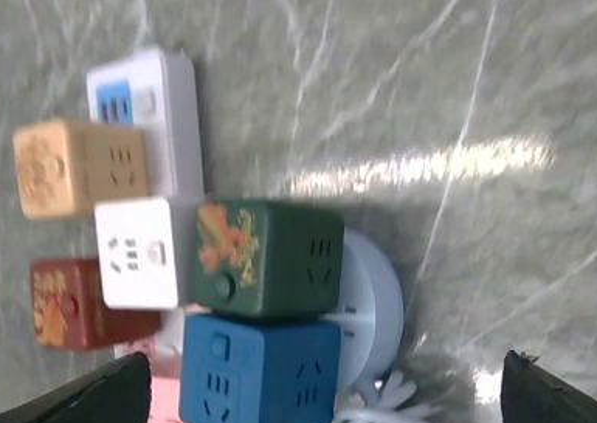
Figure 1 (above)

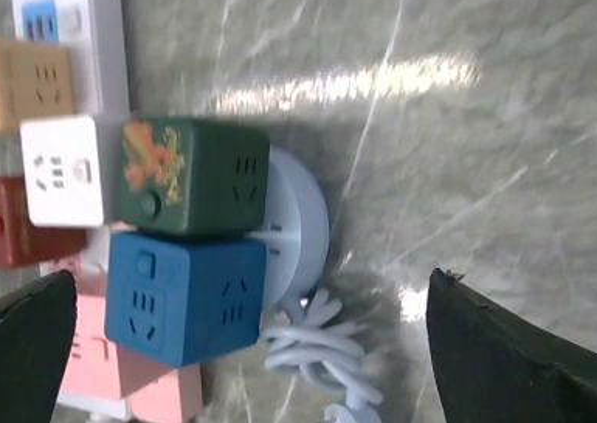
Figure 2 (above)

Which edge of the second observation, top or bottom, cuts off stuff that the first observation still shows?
Top.
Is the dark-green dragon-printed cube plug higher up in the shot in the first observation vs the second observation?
No.
